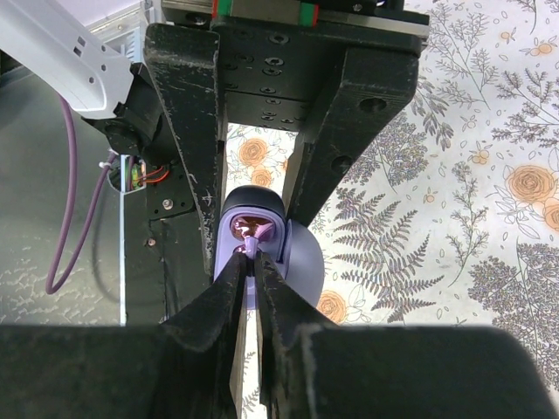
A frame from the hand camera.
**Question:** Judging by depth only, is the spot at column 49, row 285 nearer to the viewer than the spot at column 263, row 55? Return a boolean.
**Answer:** false

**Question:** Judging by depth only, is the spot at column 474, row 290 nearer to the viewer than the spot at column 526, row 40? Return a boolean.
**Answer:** true

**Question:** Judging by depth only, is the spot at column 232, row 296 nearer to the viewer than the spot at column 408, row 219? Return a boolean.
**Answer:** true

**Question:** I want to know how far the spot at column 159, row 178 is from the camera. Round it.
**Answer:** about 20 inches

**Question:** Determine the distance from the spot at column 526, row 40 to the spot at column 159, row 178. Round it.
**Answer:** about 18 inches

